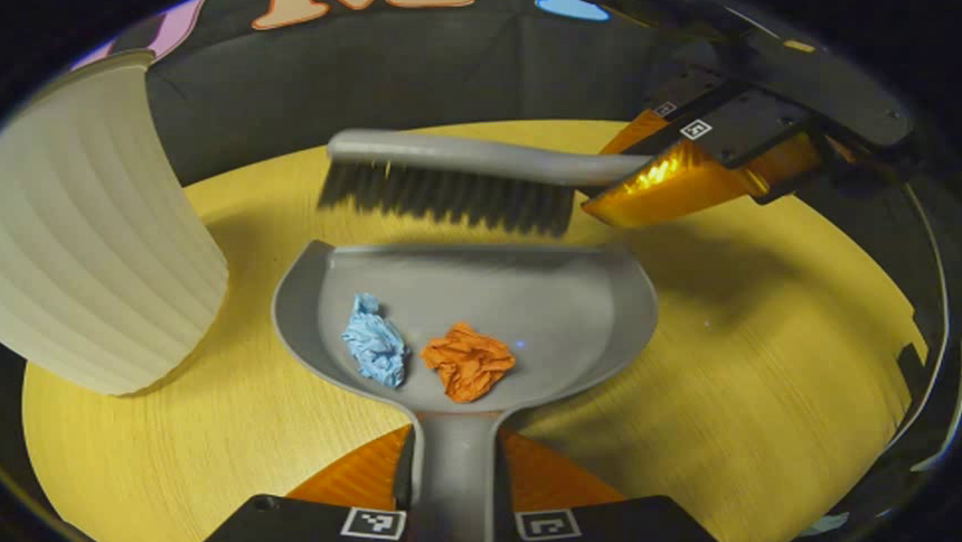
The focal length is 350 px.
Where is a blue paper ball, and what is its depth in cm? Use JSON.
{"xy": [375, 339], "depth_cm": 19.1}
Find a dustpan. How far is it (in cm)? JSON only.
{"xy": [529, 295], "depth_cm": 22.0}
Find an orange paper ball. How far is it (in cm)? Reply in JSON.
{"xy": [468, 360], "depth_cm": 18.1}
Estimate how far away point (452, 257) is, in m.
0.236
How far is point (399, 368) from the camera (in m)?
0.182
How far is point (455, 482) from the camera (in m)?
0.115
